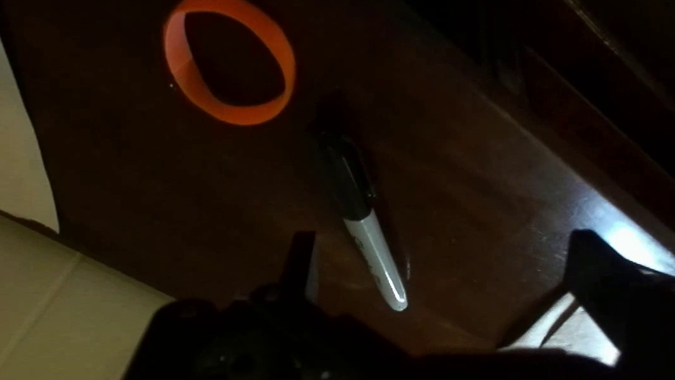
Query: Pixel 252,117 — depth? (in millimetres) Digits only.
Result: 200
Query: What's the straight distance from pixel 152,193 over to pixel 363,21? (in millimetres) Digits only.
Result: 166
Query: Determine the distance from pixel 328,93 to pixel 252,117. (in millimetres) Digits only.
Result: 34
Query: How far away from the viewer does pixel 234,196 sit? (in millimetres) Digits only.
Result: 257
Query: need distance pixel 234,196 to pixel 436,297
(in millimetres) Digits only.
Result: 135
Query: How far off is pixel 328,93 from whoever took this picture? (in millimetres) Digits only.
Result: 196
